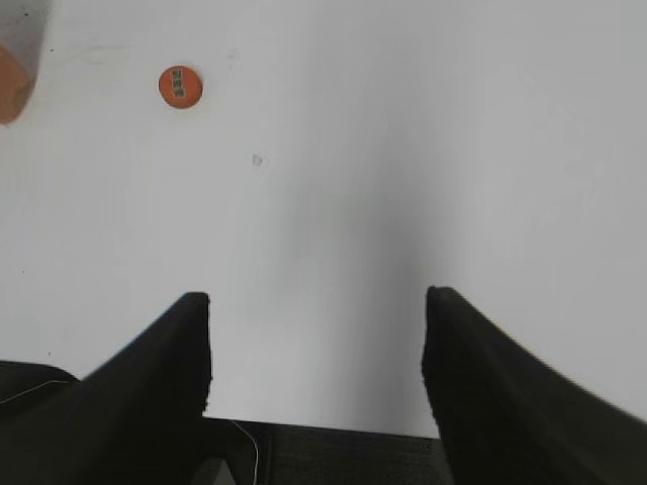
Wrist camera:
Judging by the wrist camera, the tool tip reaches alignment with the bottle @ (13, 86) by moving up.
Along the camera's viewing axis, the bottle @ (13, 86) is 33.4 cm out.
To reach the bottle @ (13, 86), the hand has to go left.
